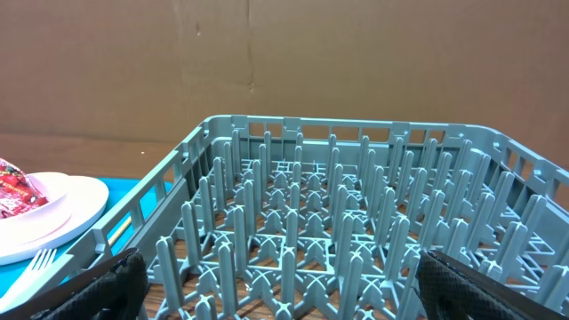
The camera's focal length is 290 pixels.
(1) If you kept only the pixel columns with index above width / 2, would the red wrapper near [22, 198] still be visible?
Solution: no
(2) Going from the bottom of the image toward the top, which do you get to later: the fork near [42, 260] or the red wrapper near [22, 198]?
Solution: the red wrapper
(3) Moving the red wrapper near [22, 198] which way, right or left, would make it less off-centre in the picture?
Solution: right
